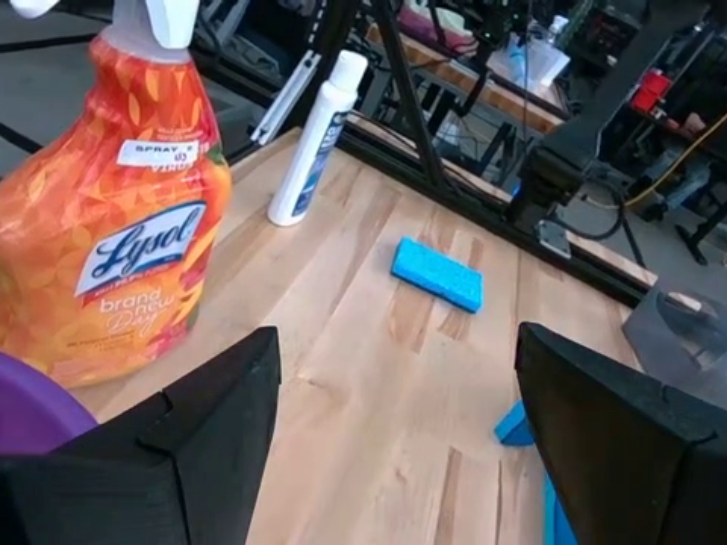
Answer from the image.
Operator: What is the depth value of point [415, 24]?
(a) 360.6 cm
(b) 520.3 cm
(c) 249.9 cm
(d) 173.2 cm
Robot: d
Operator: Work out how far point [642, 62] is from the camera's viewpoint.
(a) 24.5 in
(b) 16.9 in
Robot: a
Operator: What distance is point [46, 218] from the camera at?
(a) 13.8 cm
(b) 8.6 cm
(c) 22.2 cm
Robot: c
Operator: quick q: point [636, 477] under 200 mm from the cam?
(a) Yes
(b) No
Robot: a
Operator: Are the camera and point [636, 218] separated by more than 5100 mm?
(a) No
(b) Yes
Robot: a
